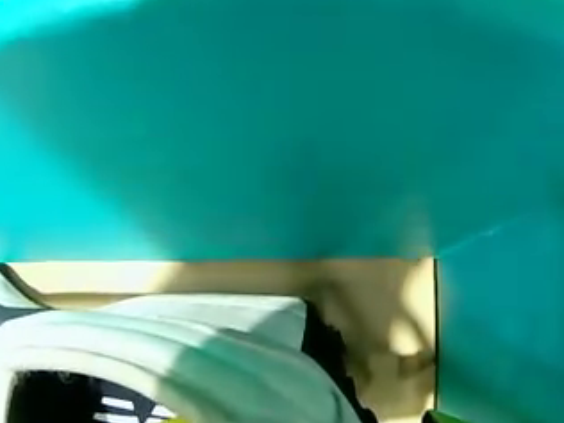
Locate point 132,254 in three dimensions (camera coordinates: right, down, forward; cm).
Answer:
(-6.1, 1.5, 14.6)

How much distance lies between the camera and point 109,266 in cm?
15.5

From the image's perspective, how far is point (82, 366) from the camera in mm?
67

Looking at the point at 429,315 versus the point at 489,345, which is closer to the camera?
the point at 489,345

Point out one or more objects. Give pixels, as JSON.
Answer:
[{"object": "shoe", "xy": [259, 389]}]

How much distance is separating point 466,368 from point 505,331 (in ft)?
0.10

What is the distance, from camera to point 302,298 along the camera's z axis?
0.496 ft

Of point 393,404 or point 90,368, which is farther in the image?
point 393,404

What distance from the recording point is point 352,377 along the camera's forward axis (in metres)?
0.14

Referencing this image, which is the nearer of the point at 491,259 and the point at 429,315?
the point at 491,259

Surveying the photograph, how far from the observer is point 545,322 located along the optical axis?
77mm

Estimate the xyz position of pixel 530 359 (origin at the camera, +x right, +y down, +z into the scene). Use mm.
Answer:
(68, 39, 81)

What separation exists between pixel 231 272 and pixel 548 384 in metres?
0.12

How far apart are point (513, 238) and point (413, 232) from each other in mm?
33

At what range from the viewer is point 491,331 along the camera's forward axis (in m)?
0.10

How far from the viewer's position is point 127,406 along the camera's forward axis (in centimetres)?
10.3

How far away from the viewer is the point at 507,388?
90mm

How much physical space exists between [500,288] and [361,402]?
0.261 ft
